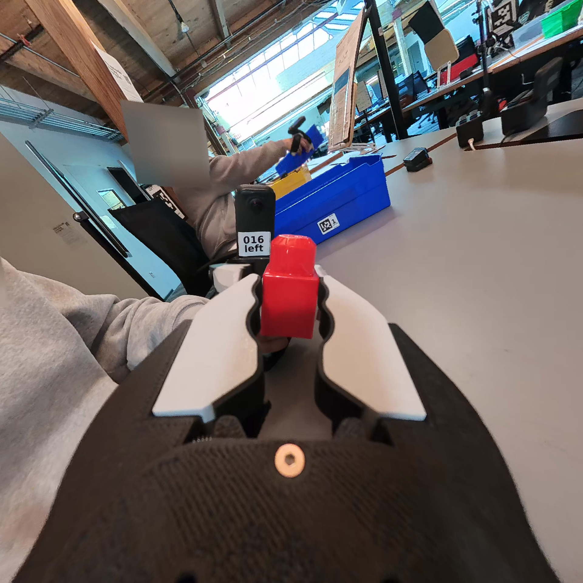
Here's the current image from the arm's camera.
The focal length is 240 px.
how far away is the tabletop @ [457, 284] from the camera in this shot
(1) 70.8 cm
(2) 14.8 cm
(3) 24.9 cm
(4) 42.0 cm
(3)
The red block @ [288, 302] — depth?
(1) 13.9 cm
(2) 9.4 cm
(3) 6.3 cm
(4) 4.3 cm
(1)
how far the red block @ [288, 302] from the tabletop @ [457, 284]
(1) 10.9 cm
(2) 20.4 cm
(2)
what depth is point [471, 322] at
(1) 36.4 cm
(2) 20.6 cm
(2)
